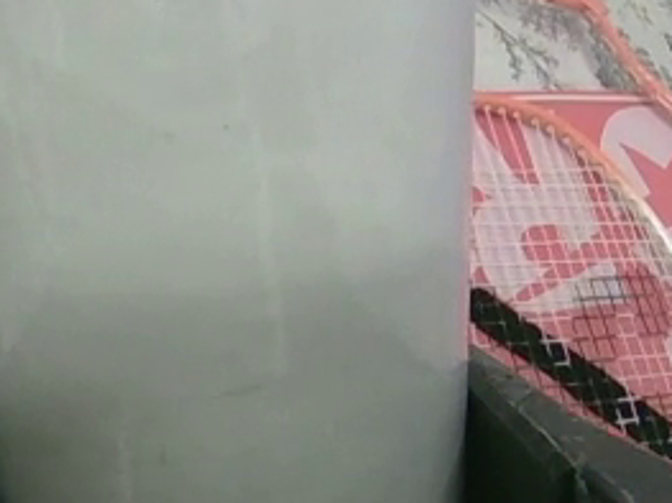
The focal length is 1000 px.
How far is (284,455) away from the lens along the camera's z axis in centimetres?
9.7

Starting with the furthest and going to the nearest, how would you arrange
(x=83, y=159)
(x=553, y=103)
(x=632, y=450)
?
(x=553, y=103), (x=632, y=450), (x=83, y=159)

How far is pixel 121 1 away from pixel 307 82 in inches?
0.67

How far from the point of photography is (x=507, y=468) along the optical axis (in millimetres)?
116

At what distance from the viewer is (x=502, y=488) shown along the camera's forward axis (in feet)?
0.384

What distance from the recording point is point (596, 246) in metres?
0.475

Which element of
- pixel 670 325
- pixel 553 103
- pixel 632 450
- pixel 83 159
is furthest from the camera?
pixel 553 103

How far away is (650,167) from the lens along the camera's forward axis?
52.0 cm

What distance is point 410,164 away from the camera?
95 mm

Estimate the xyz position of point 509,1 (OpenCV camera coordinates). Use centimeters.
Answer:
(9.2, -13.5, 55.0)

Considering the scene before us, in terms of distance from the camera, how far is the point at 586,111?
0.516 meters

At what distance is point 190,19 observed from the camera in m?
0.081

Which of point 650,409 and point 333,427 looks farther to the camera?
point 650,409

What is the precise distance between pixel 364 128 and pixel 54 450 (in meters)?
0.044

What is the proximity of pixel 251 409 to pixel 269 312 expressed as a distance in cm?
1.0

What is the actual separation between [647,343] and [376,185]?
1.303 feet

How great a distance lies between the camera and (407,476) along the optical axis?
4.23 inches

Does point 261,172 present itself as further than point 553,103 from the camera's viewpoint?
No

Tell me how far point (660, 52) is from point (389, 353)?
0.541 meters

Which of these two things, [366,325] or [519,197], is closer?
[366,325]

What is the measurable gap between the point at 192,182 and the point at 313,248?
1.3cm

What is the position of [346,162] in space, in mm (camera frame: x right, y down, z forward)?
(1, -8, 90)

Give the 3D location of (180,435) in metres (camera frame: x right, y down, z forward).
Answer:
(-0.015, 0.017, 0.094)
